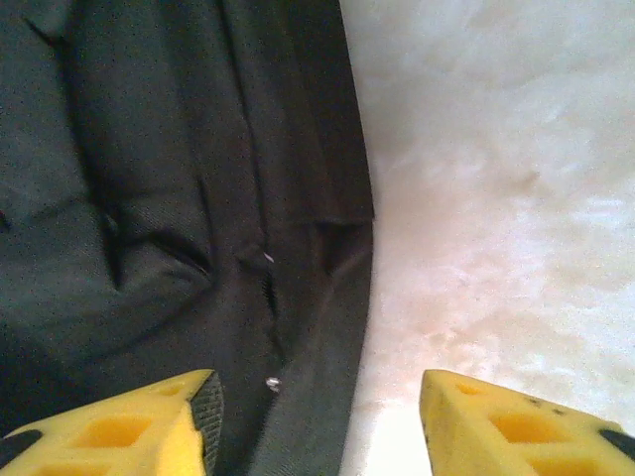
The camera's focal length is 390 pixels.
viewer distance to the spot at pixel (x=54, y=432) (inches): 2.5
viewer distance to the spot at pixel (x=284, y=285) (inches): 8.9
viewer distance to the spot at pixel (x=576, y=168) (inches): 7.0
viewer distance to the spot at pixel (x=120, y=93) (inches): 8.8
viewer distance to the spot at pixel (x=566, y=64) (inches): 7.0
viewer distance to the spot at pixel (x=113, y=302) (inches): 9.0
